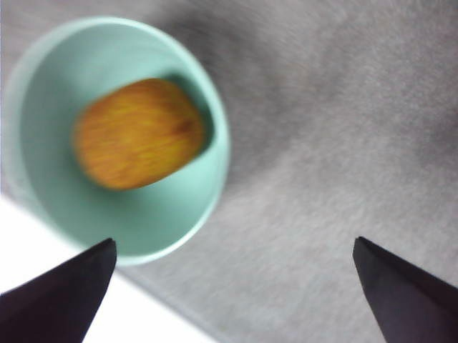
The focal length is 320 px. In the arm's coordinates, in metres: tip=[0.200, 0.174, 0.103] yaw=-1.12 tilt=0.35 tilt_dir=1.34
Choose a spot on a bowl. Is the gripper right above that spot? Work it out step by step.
Bowl: at (91, 56)
Going straight down, the gripper lands at: (271, 198)
Error right in the image ≈ -0.093 m
Error up in the image ≈ 0.081 m
Image right, in the arm's axes = (cos(yaw), sin(yaw)) = (cos(-1.12), sin(-1.12)) = (0.436, -0.900)
Image up, in the arm's axes = (-sin(yaw), cos(yaw)) = (0.900, 0.436)
Move = error right × image right + error up × image up = -0.093 × (0.436, -0.900) + 0.081 × (0.900, 0.436) = (0.032, 0.119) m
New position = tip + move = (0.200, 0.174) + (0.032, 0.119) = (0.232, 0.293) m
Distance to move = √(0.032² + 0.119²) = 0.123 m
Lined up (within 0.02 m)? 0.123 ≥ 0.02, so no
